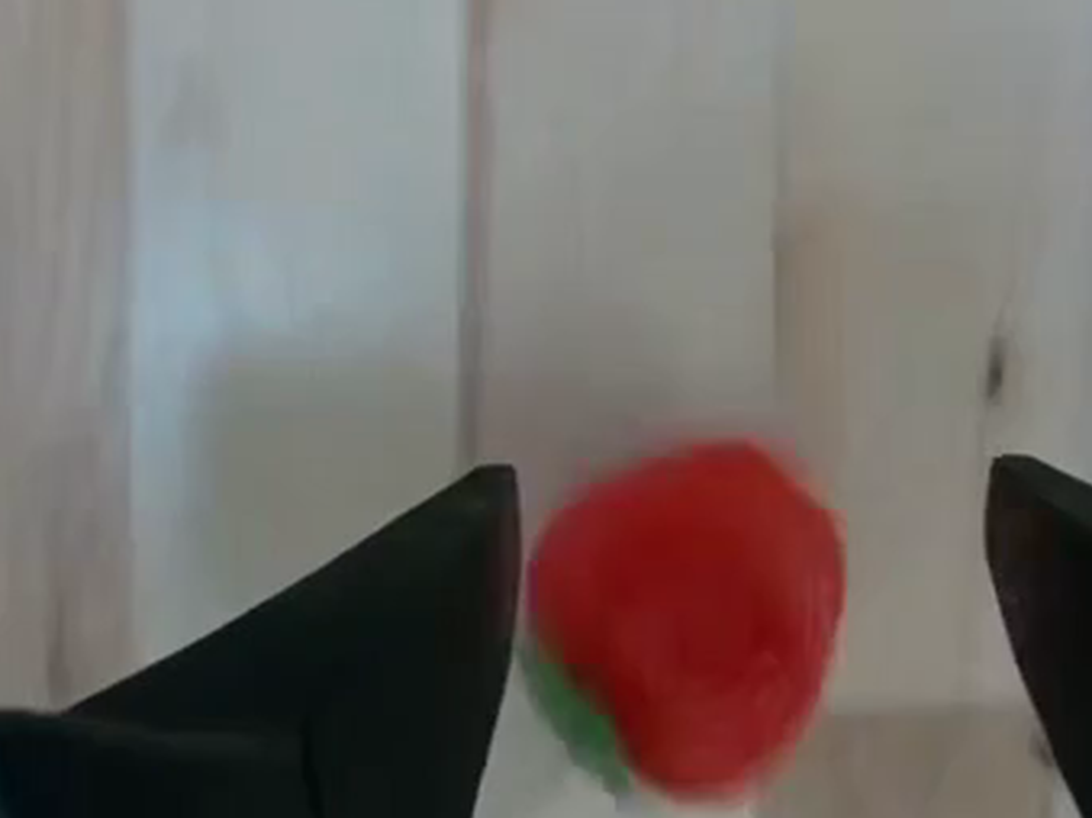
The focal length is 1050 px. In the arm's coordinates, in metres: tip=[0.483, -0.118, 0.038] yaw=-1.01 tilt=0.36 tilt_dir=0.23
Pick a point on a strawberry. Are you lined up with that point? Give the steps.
Strawberry: pixel (690, 613)
Going straight down, the gripper lands at: (701, 465)
Gap right in the image ≈ -0.003 m
Gap up in the image ≈ -0.017 m
Image right, in the arm's axes = (cos(yaw), sin(yaw)) = (cos(-1.01), sin(-1.01)) = (0.532, -0.847)
Image up, in the arm's axes = (-sin(yaw), cos(yaw)) = (0.847, 0.532)
Move = gap right × image right + gap up × image up = -0.003 × (0.532, -0.847) + (-0.017) × (0.847, 0.532) = (-0.016, -0.007) m
Goal = tip + move = (0.483, -0.118) + (-0.016, -0.007) = (0.467, -0.125) m
Length of the move = √((-0.016)² + (-0.007)²) = 0.017 m
Lined up (within 0.02 m)? 0.017 < 0.02, so yes
